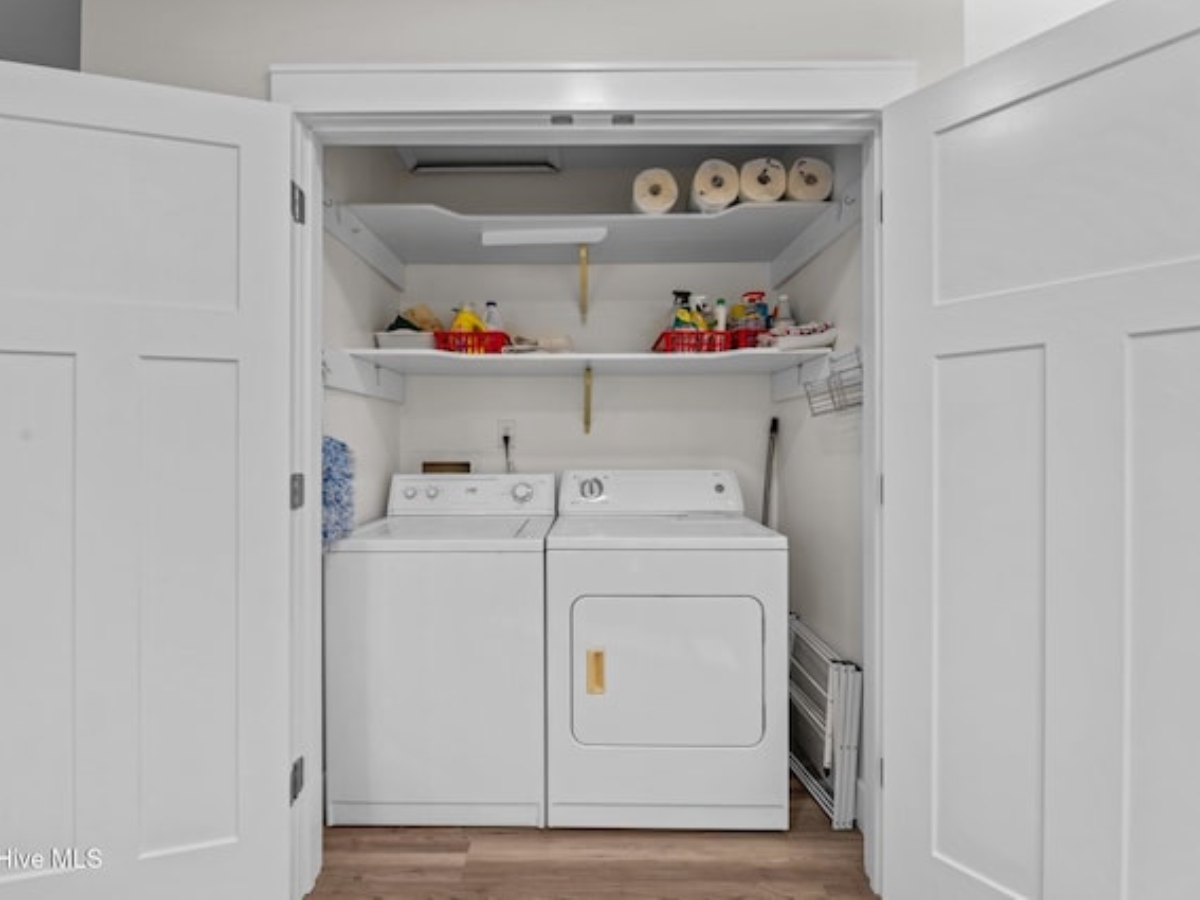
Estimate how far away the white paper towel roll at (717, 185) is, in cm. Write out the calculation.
Opposite edges: (714, 158), (714, 212)
Actual span ≈ 18.1 cm
Apparent span = 212 − 158 = 54 px
Focal length ≈ 650 px
Depth = focal length × actual span ÷ apparent span = 650 × 18.1 ÷ 54 = 217.9 cm
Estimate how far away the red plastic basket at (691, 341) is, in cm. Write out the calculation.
Opposite edges: (654, 342), (730, 342)
Actual span ≈ 27.1 cm
Apparent span = 730 − 654 = 76 px
Depth = focal length × actual span ÷ apparent span = 650 × 27.1 ÷ 76 = 231.8 cm
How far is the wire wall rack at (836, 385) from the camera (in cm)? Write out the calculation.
Opposite edges: (802, 386), (863, 375)
Actual span ≈ 18.9 cm
Apparent span = √((863 − 802)² + (386 − 375)²) = 62 px
Depth = focal length × actual span ÷ apparent span = 650 × 18.9 ÷ 62 = 198.1 cm
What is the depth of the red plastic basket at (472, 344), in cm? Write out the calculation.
Opposite edges: (434, 342), (510, 343)
Actual span ≈ 26.8 cm
Apparent span = √((510 − 434)² + (343 − 342)²) = 76 px
Depth = focal length × actual span ÷ apparent span = 650 × 26.8 ÷ 76 = 229.2 cm
